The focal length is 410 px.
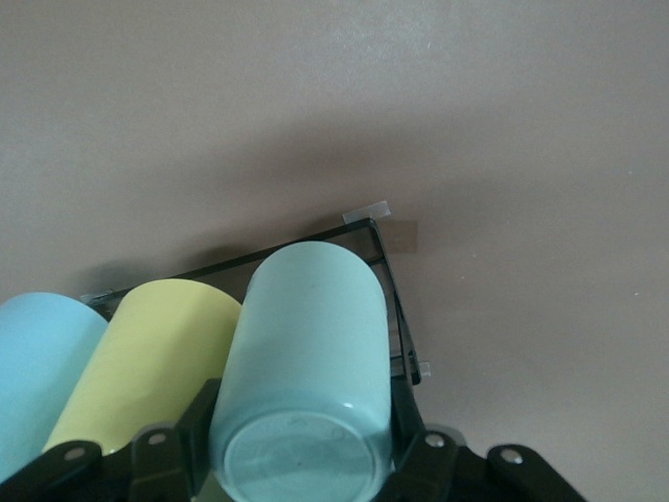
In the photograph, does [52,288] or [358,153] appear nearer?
[358,153]

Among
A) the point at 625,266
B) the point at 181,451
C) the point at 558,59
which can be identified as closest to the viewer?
the point at 181,451

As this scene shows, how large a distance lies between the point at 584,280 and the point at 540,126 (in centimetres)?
11.3

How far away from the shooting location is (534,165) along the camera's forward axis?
25.1 cm

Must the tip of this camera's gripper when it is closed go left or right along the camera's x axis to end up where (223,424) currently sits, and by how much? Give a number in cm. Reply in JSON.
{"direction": "left", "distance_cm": 2.2}

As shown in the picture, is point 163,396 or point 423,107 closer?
point 163,396

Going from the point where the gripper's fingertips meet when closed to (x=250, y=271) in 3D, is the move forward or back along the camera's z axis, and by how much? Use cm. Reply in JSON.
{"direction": "forward", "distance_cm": 12.1}

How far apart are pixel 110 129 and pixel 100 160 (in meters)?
0.022

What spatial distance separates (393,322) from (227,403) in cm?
19.1

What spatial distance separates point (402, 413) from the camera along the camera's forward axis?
0.129 metres

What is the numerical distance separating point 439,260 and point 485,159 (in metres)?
0.072

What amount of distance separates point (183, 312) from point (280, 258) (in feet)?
0.167

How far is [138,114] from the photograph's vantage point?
0.250 metres

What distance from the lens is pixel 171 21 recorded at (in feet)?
0.755

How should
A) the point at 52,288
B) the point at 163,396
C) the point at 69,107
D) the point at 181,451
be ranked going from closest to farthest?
the point at 181,451
the point at 163,396
the point at 69,107
the point at 52,288

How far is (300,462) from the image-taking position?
0.389 ft

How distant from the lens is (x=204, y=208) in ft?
0.889

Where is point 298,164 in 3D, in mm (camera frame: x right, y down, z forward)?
(-25, -56, 257)

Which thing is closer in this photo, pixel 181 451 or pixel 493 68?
pixel 181 451

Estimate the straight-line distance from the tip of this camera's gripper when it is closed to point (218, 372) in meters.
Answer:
0.043

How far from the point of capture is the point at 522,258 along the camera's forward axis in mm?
274

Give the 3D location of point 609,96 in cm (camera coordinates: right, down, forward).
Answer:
(15.9, -9.1, 23.4)

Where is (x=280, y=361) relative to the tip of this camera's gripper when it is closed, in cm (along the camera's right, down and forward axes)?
(-0.6, -2.7, -4.1)

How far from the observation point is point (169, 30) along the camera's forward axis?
0.761 feet

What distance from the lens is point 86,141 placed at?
25.8 cm

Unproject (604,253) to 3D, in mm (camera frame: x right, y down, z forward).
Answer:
(180, 1, 270)

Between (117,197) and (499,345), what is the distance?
0.290 metres
